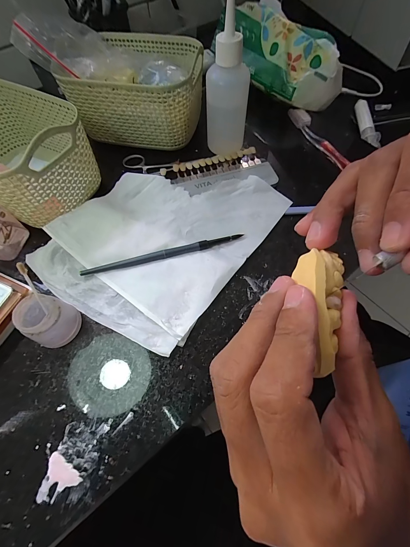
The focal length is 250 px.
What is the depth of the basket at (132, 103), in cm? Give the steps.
Edge pixels: (54, 78), (202, 78)
True size parallel to the image plane ~ 19.1 cm
Apparent size = 202 - 54 = 148 px
Depth = focal length * true size / apparent size = 250 * 19.1 / 148 = 32.3 cm
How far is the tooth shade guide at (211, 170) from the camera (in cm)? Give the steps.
Edge pixels: (160, 175), (269, 162)
True size parallel to the image plane ~ 13.5 cm
Apparent size = sqrt((269 - 160)**2 + (175 - 162)**2) = 110 px
Depth = focal length * true size / apparent size = 250 * 13.5 / 110 = 30.7 cm
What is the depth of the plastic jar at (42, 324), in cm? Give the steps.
Edge pixels: (17, 304), (75, 336)
True size parallel to the image plane ~ 5.6 cm
Apparent size = sqrt((75 - 17)**2 + (336 - 304)**2) = 66 px
Depth = focal length * true size / apparent size = 250 * 5.6 / 66 = 21.2 cm
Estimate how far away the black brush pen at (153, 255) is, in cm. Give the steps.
Edge pixels: (79, 274), (243, 235)
True size parallel to the image plane ~ 17.1 cm
Apparent size = sqrt((243 - 79)**2 + (274 - 235)**2) = 169 px
Depth = focal length * true size / apparent size = 250 * 17.1 / 169 = 25.3 cm
